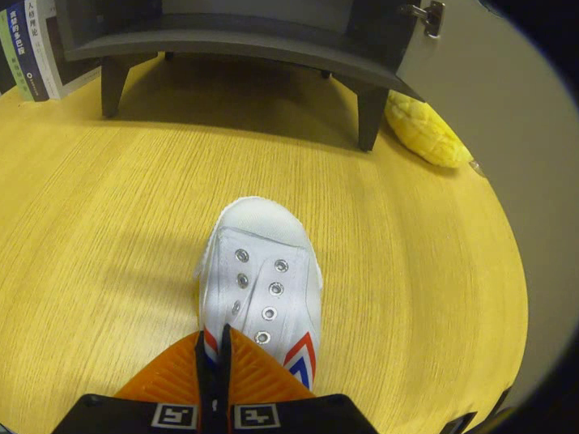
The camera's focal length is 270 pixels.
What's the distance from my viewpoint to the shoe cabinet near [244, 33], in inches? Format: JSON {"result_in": 7.8}
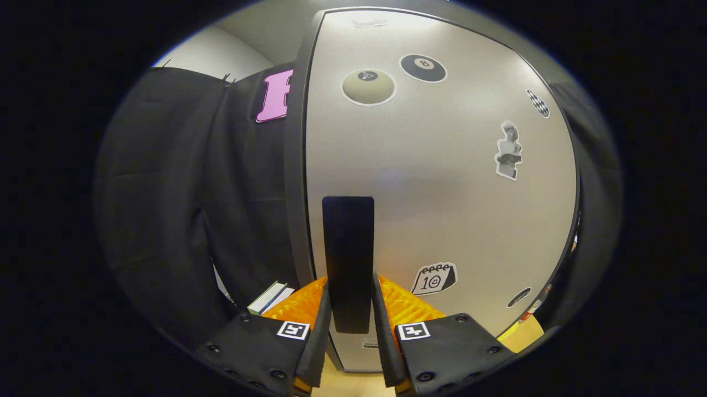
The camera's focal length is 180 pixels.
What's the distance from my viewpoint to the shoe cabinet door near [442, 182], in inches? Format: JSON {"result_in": 5.1}
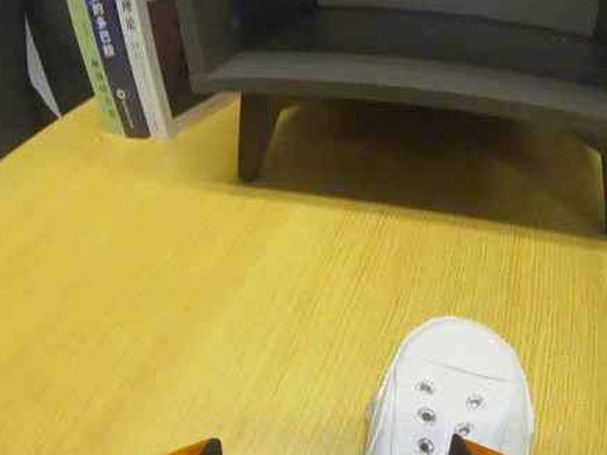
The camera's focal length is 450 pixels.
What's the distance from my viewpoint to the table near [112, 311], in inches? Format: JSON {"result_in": 12.1}
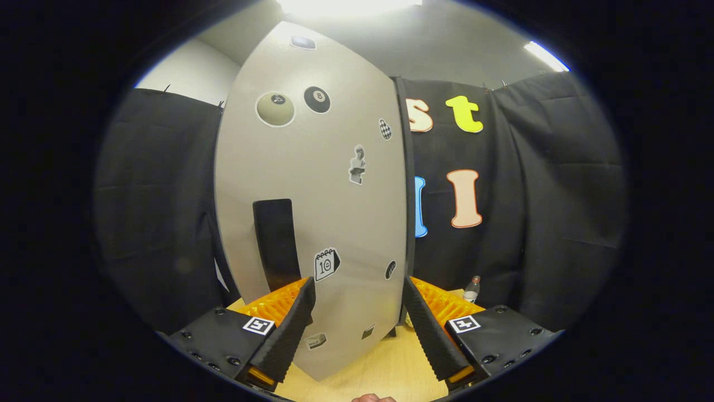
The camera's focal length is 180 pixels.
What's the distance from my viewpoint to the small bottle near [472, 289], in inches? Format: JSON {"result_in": 20.7}
